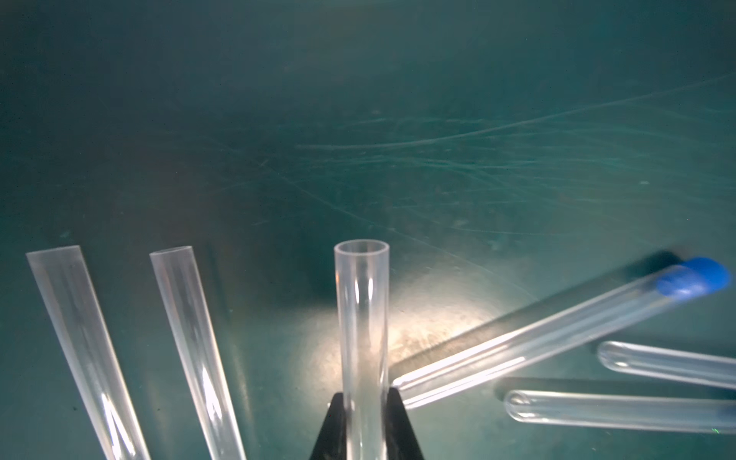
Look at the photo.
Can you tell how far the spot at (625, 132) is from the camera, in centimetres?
11.4
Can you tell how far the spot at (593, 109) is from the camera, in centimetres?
11.1
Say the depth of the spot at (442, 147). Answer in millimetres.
113
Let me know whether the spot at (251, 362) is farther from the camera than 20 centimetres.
no
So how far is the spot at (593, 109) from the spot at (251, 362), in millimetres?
194
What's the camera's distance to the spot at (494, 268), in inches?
4.9
